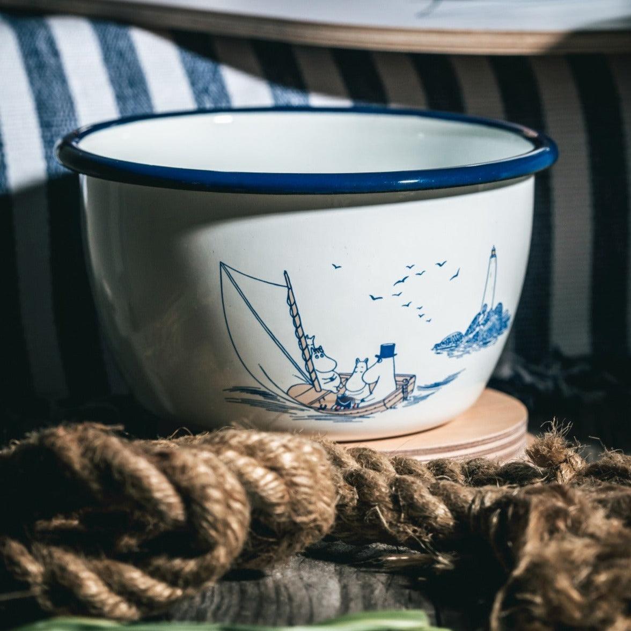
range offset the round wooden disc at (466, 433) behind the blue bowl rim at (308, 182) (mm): 57
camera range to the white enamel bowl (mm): 386
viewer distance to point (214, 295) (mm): 395
